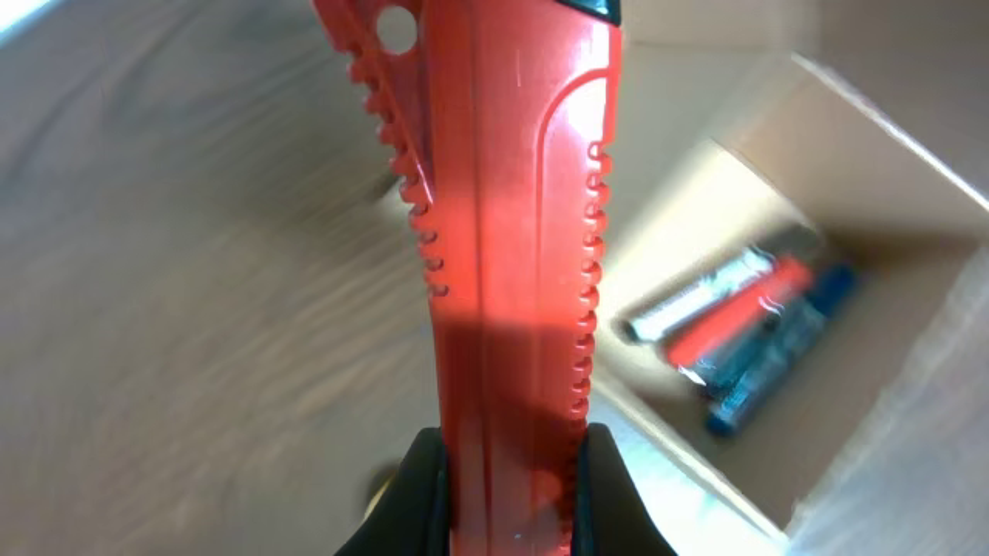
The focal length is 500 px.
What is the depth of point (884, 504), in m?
0.32
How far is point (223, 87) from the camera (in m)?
0.35
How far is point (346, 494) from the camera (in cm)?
31.6
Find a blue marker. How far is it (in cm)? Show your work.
Location: (808, 314)
Edges: (716, 433), (846, 266)
Size in the image = √((846 − 716)² + (433 − 266)²) = 212 px
Real size ≈ 14.2 cm
Distance = focal length × real size / size in the image = 500 × 14.2 / 212 = 33.5 cm
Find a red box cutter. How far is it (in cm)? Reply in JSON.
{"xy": [492, 101], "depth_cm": 6.0}
